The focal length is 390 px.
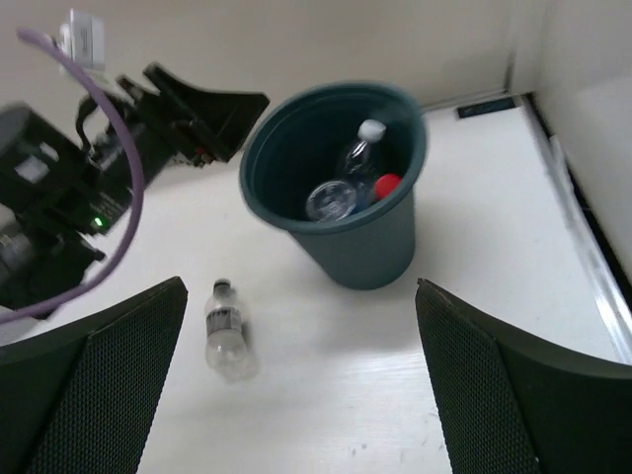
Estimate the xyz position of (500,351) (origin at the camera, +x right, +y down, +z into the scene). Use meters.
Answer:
(0.039, 0.023, 0.081)

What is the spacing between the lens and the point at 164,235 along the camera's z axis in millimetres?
814

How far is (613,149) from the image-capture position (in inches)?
20.53

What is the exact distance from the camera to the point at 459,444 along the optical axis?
0.339 ft

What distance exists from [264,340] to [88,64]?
45.2 centimetres

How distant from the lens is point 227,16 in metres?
0.618

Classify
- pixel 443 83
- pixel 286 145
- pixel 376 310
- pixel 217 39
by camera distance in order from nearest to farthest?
pixel 286 145
pixel 376 310
pixel 217 39
pixel 443 83

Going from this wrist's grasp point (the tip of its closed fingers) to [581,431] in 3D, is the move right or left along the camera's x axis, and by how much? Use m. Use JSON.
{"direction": "right", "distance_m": 0.046}

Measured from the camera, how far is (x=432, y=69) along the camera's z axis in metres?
0.716

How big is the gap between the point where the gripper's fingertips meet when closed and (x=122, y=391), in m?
0.069

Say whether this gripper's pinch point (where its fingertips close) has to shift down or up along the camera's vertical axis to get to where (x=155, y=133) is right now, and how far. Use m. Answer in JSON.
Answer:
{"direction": "up", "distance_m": 0.114}

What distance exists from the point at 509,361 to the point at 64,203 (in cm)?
35.6

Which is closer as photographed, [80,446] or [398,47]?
[80,446]

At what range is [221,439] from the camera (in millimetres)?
572

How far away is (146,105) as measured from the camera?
0.329 metres

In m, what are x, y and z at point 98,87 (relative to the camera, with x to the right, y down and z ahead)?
(-0.173, -0.123, 0.303)

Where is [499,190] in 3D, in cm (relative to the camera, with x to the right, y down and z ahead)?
(30.3, -8.8, 63.7)

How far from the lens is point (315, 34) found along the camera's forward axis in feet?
2.130

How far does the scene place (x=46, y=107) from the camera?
2.502ft

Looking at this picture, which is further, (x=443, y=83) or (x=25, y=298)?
(x=443, y=83)

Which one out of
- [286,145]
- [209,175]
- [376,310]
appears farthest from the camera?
[209,175]

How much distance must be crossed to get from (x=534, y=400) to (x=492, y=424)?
20 millimetres

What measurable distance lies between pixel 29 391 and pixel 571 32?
2.419 feet

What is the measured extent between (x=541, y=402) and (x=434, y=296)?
61mm

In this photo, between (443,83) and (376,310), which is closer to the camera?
(376,310)

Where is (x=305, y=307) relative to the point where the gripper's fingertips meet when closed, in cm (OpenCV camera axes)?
(-1.1, 9.0, 48.7)

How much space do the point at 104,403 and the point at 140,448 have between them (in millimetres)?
30
